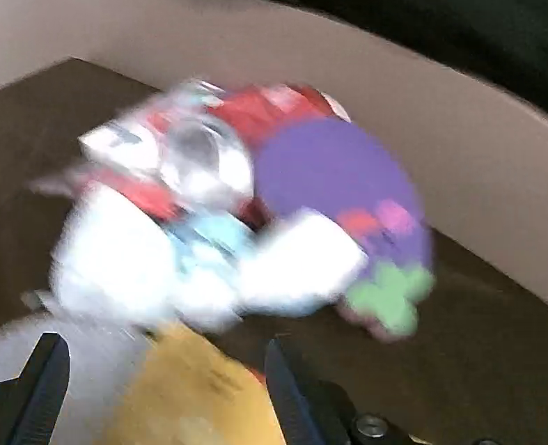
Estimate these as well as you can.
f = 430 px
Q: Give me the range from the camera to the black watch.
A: I can't answer that: there isn't a black watch in the photo.
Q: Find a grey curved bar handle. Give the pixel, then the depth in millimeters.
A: I can't find the grey curved bar handle in this picture.
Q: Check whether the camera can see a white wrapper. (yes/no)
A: Yes.
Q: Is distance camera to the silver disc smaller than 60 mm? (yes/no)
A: No.
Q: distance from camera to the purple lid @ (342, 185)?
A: About 202 mm from the camera.
